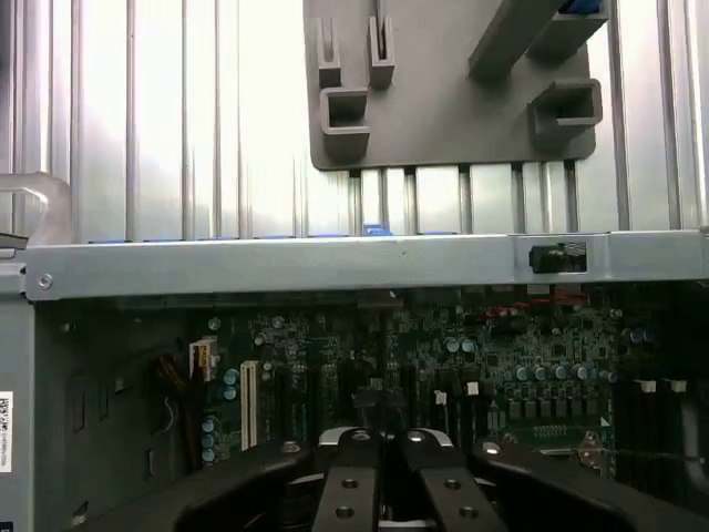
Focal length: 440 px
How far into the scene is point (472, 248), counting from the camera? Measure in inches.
5.6 in

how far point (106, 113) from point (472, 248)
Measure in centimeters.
29.1 cm

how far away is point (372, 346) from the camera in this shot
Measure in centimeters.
28.7 cm

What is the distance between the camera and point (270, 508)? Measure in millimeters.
95 mm

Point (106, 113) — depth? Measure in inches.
12.1 in

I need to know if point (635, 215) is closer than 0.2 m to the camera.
nope

